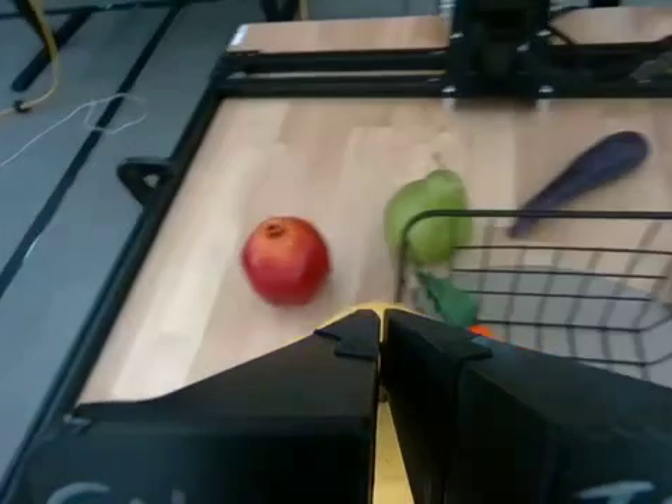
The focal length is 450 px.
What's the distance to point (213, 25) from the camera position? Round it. 94 inches
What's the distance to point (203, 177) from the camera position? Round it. 22 inches
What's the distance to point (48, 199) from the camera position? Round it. 73 inches
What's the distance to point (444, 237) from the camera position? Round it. 15 inches
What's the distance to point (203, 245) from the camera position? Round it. 20 inches
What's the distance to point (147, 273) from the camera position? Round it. 19 inches
